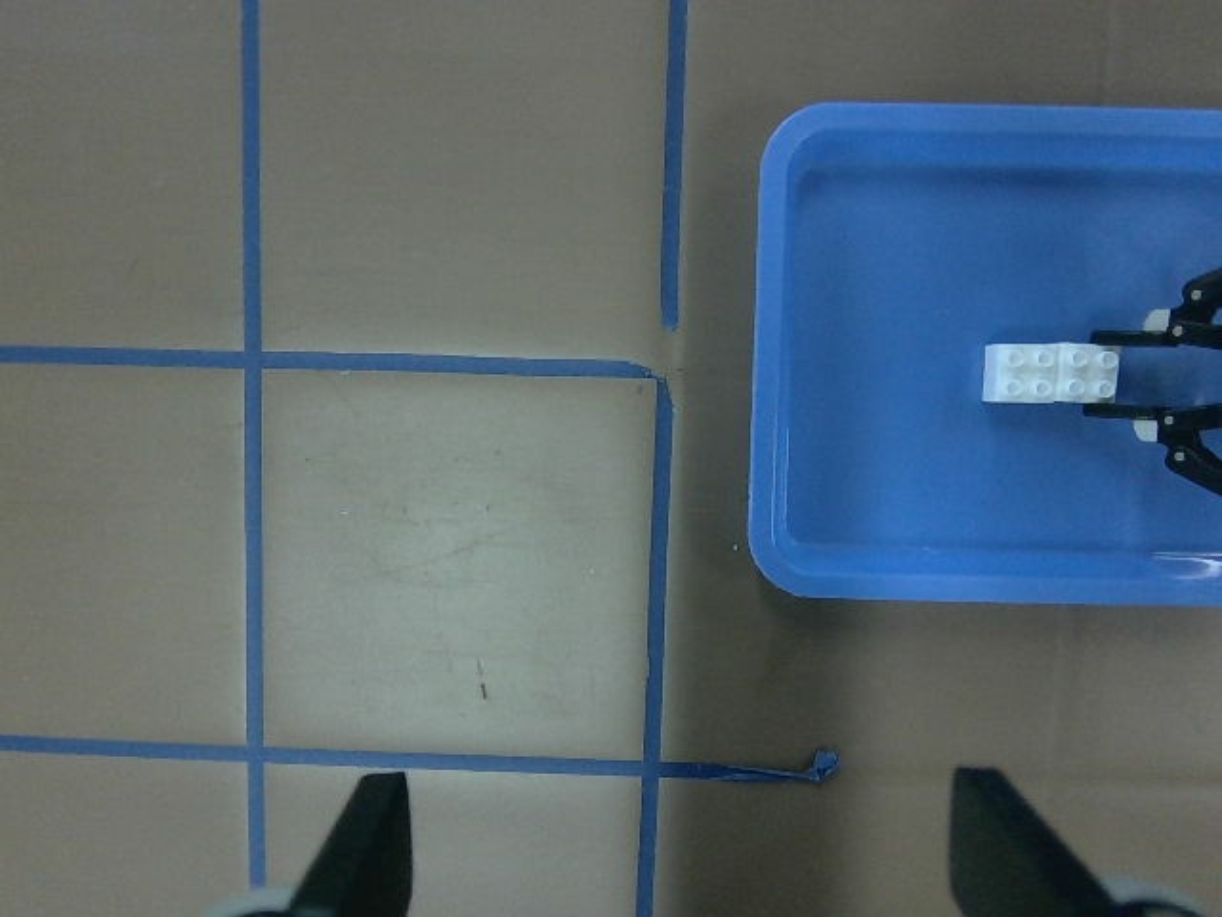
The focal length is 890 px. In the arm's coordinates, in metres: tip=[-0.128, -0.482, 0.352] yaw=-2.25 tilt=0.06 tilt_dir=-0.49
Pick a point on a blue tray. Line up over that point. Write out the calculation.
Blue tray: at (930, 234)
Where the gripper would land: (649, 526)
Gap right in the picture ≈ 0.160 m
Gap up in the picture ≈ 0.165 m
Picture right, in the arm's axes = (cos(yaw), sin(yaw)) = (cos(-2.25), sin(-2.25)) = (-0.628, -0.778)
Picture up, in the arm's axes = (-sin(yaw), cos(yaw)) = (0.778, -0.628)
Move = gap right * picture right + gap up * picture up = 0.160 * (-0.628, -0.778) + 0.165 * (0.778, -0.628) = (0.028, -0.228) m
Goal = tip + move = (-0.128, -0.482) + (0.028, -0.228) = (-0.100, -0.710) m
Length of the move = sqrt(0.028^2 + (-0.228)^2) = 0.230 m
Lined up before moving (within 0.02 m)? 0.230 >= 0.02, so no
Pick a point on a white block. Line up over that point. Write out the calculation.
White block: at (1024, 373)
Where the gripper would land: (649, 526)
Gap right in the picture ≈ 0.206 m
Gap up in the picture ≈ 0.085 m
Picture right, in the arm's axes = (cos(yaw), sin(yaw)) = (cos(-2.25), sin(-2.25)) = (-0.628, -0.778)
Picture up, in the arm's axes = (-sin(yaw), cos(yaw)) = (0.778, -0.628)
Move = gap right * picture right + gap up * picture up = 0.206 * (-0.628, -0.778) + 0.085 * (0.778, -0.628) = (-0.063, -0.214) m
Goal = tip + move = (-0.128, -0.482) + (-0.063, -0.214) = (-0.191, -0.696) m
Length of the move = sqrt((-0.063)^2 + (-0.214)^2) = 0.223 m
Lined up before moving (within 0.02 m)? 0.223 >= 0.02, so no
